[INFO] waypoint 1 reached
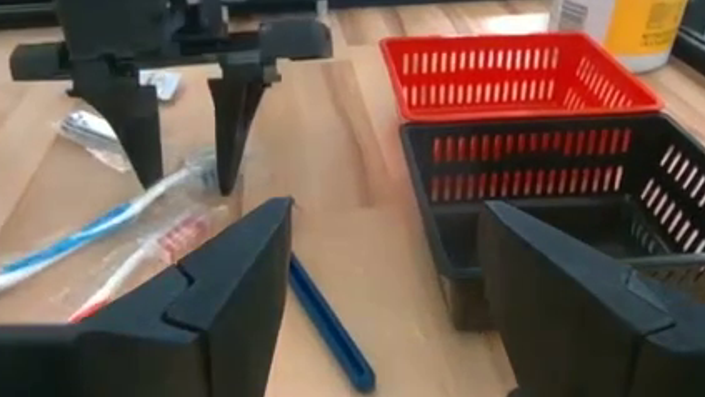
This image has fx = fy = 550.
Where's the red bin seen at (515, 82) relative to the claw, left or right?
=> right
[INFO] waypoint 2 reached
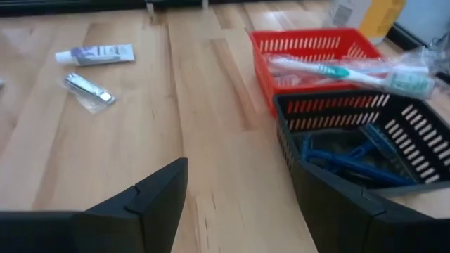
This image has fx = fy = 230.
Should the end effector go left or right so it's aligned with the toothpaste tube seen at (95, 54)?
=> left
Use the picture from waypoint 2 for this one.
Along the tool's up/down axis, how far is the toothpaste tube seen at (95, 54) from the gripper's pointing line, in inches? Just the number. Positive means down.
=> -1.6
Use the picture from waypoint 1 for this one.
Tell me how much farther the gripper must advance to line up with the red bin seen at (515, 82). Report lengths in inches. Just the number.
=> 11.8
